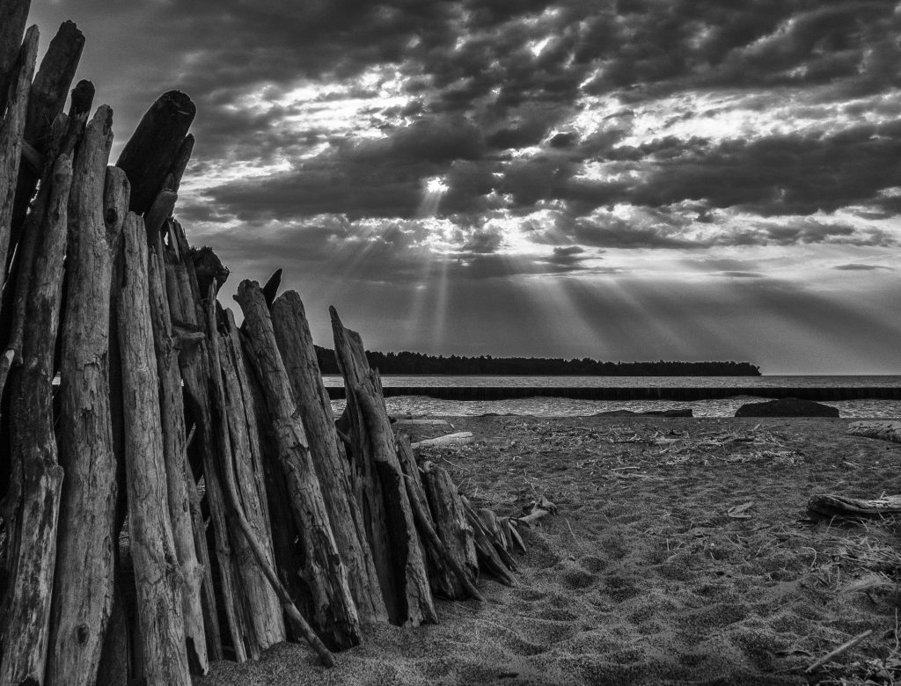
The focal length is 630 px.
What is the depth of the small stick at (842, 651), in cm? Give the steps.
Opposite edges: (805, 672), (872, 631)
Actual span ≈ 40.8 cm
Apparent span = √((872 - 805)² + (672 - 631)²) = 79 px
Depth = focal length × actual span / apparent span = 630 × 40.8 / 79 = 325.4 cm
